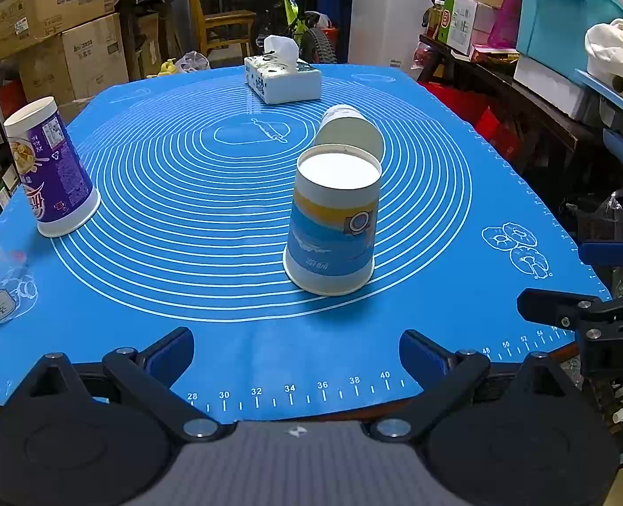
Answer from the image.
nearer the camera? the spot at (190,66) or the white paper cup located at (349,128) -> the white paper cup located at (349,128)
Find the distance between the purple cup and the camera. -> 22.0 cm or so.
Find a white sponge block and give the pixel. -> I can't find the white sponge block in this picture.
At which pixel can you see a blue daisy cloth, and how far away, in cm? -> I don't see a blue daisy cloth.
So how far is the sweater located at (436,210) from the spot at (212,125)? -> No sweater in view, so I can't say.
